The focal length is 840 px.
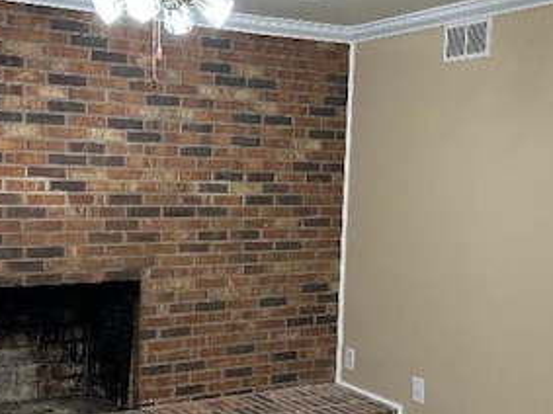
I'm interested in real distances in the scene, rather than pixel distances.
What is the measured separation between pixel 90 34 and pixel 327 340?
2158 mm

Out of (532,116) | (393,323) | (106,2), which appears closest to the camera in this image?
(106,2)

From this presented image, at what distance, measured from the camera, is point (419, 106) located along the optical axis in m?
4.29

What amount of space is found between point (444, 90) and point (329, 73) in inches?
32.9

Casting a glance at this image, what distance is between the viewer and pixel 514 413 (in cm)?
374

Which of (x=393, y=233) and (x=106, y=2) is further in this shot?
(x=393, y=233)

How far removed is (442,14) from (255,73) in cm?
104

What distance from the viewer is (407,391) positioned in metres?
4.37

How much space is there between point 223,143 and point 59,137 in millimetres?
881

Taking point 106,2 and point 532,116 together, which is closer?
point 106,2

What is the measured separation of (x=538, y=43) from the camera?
3.64 metres

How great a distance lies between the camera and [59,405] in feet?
14.3

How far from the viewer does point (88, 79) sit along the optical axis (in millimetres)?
4047

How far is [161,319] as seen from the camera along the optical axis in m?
4.33

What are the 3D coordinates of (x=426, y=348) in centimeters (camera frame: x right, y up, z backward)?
(76, -72, -423)

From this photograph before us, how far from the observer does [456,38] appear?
4044 mm

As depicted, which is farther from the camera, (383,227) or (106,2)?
(383,227)

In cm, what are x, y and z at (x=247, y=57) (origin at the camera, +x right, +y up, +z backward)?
(-16, 80, -449)

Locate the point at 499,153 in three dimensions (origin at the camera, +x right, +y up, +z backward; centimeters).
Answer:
(102, 24, -382)

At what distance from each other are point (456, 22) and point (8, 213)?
2.30 meters

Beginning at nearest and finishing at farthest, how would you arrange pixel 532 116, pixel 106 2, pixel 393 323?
pixel 106 2
pixel 532 116
pixel 393 323

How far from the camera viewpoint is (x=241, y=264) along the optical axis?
4.55m

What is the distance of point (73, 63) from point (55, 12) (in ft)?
0.80
